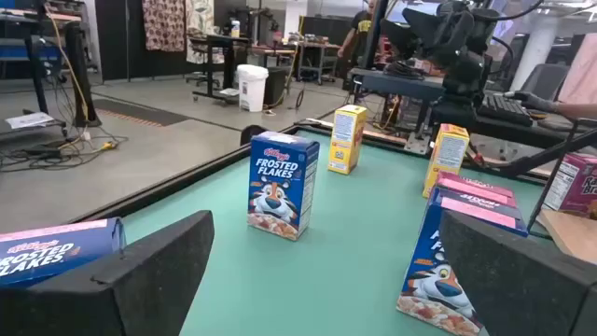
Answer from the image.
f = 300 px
If I poke the yellow box located at 451,146 on its left side, will it slide toward the centre of the photo? no
For someone facing the lens head-on, which arm, left or right, would have to reach across their body to touch the yellow box located at 451,146? right
